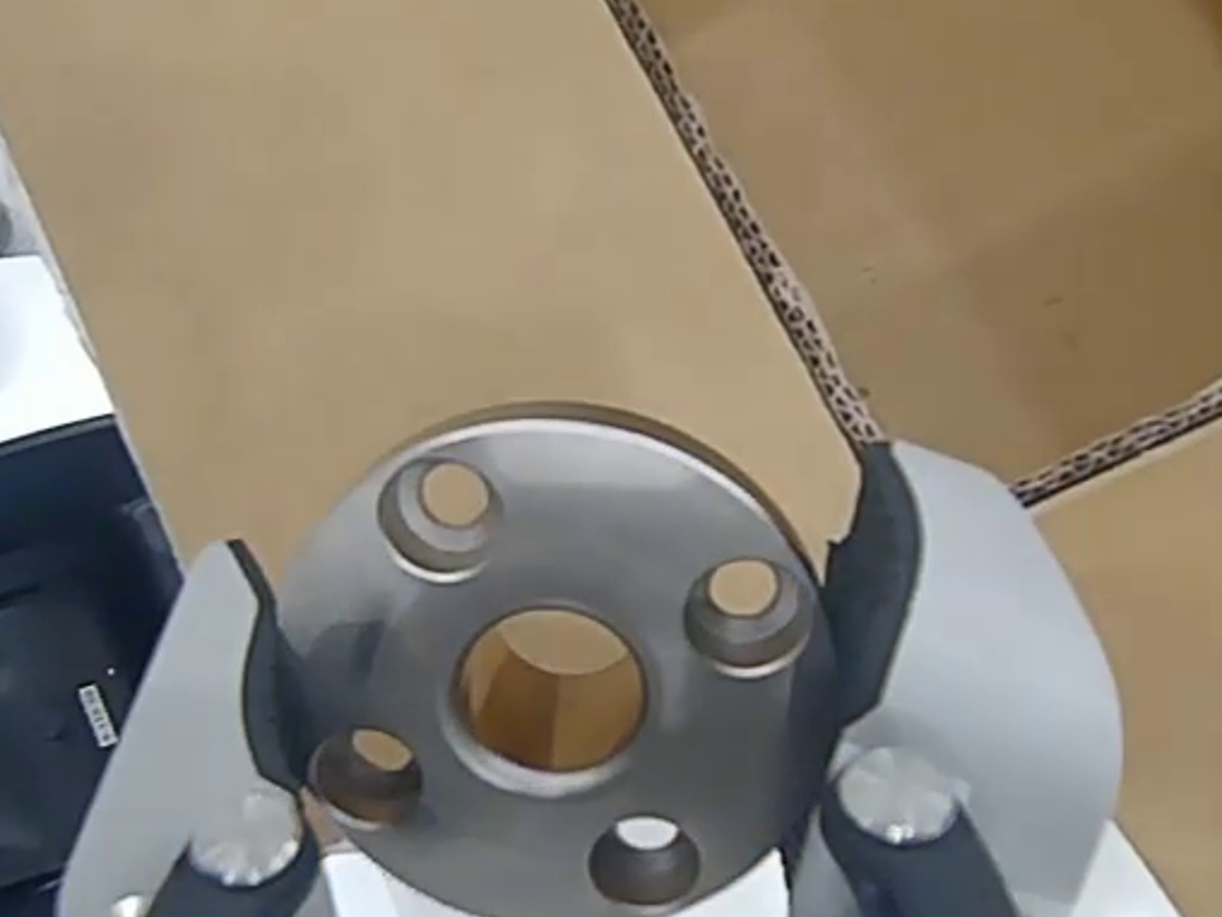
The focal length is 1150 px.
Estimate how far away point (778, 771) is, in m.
0.116
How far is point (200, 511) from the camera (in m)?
0.192
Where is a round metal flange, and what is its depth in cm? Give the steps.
Pixel: (564, 653)
Endpoints: (314, 713), (822, 619)
Apparent span = √((822 - 314)² + (713 - 619)²) = 517 px
Physical span ≈ 5.2 cm
Distance = focal length · physical span / apparent span = 1150 · 5.2 / 517 = 11.6 cm
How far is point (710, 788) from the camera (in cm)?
11.7
